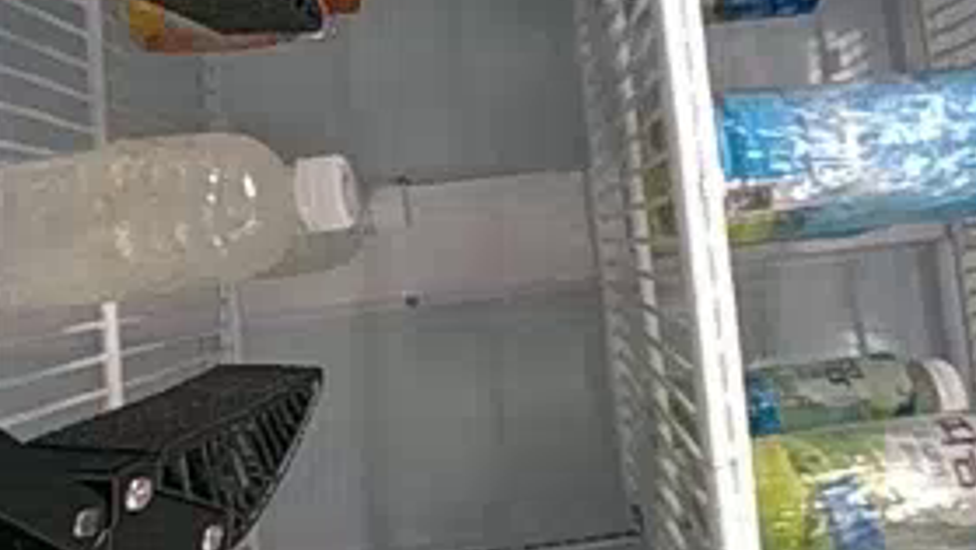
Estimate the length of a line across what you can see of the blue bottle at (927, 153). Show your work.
Real span ≈ 5.9 cm
Edge pixels: (920, 78), (934, 218)
Span in the image = √((934 − 920)² + (218 − 78)²) = 141 px
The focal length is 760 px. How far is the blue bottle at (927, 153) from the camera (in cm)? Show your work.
Distance from the camera = focal length × real span ÷ span in the image = 760 × 5.9 ÷ 141 = 31.8 cm
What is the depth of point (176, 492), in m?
0.119
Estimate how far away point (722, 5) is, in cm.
45.6
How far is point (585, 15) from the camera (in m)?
0.568
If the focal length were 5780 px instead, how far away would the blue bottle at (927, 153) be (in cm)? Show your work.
Distance from the camera = focal length × real span ÷ span in the image = 5780 × 5.9 ÷ 141 = 241.9 cm
